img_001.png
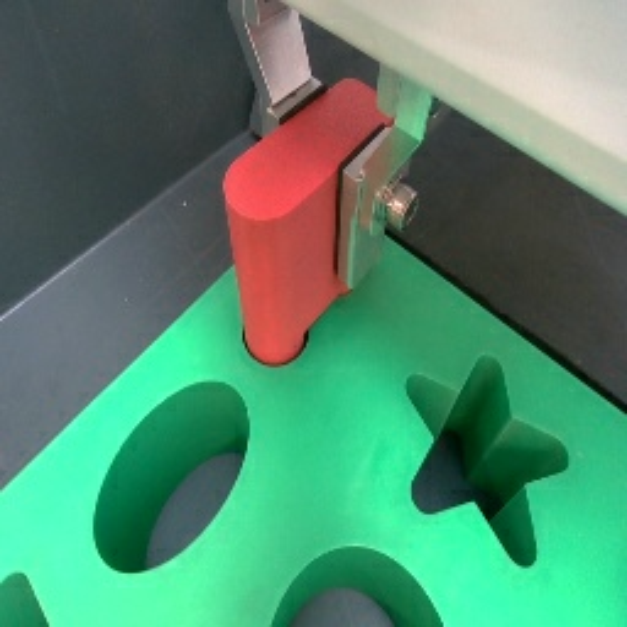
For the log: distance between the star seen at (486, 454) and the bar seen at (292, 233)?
~4.1 in.

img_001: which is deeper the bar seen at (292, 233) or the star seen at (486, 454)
The star.

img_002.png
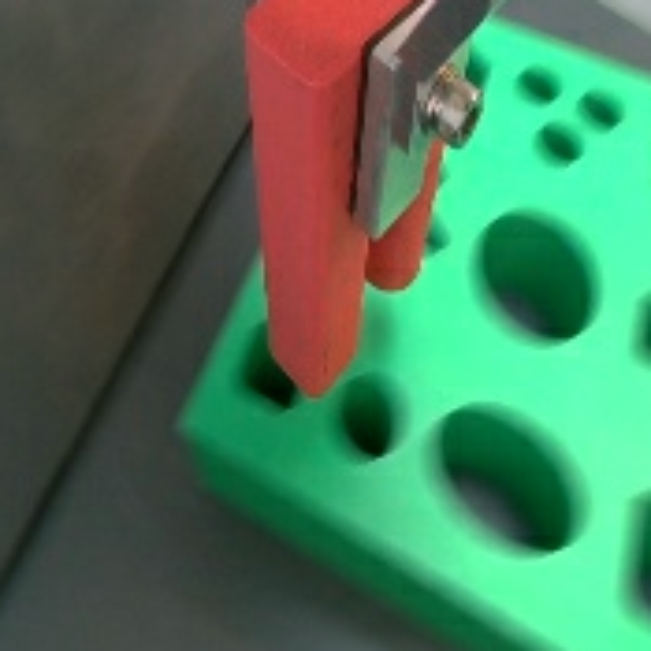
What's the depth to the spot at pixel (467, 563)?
~8.2 in.

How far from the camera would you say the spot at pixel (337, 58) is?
~4.4 in.

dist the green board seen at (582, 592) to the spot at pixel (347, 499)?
~3.2 in.

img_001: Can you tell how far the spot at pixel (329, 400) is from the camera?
~5.2 in.

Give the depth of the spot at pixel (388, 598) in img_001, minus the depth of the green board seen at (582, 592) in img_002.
-3.3 in.

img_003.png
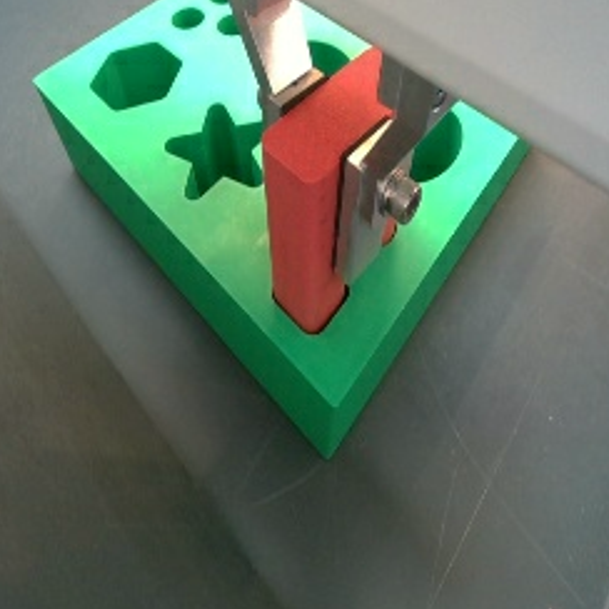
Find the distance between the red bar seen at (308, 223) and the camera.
~4.8 in.

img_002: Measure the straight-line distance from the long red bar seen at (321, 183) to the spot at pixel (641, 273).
~7.5 in.

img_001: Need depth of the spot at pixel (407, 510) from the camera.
~4.5 in.

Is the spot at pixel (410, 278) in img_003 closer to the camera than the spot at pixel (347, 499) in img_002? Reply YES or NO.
YES.

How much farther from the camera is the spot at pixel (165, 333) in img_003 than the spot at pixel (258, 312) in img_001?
3.6 in.

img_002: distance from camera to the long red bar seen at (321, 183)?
~5.0 in.

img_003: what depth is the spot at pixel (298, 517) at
~6.9 in.

